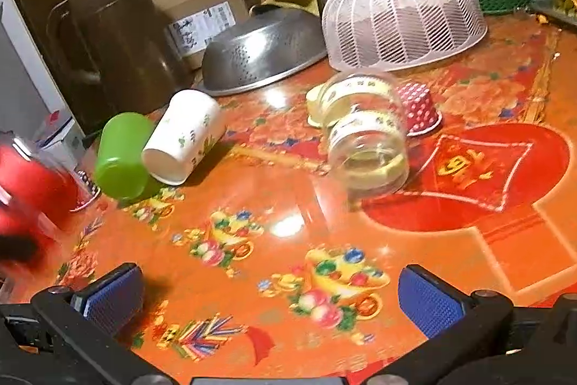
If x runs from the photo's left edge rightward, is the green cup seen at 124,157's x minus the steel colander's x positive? No
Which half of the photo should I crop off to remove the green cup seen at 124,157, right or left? Left
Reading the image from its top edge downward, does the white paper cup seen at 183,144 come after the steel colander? Yes
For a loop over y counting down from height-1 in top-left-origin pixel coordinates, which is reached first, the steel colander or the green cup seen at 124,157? The green cup
